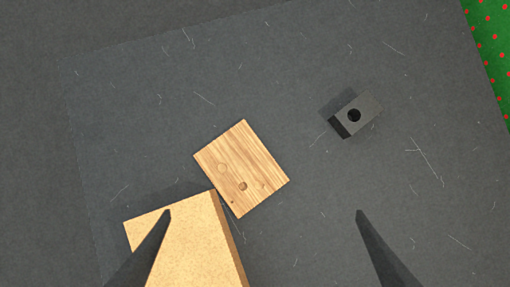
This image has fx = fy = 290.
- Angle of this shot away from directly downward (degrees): 7
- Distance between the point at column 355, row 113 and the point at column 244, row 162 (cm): 20
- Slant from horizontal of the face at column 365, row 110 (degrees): 0
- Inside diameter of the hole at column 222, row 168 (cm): 2
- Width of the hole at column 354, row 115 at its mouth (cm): 2
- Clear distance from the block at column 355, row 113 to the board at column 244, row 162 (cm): 12
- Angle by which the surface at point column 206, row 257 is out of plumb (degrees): 90
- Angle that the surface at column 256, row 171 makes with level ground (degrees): 0
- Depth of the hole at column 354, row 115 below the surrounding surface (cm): 4
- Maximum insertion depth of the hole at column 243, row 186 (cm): 1
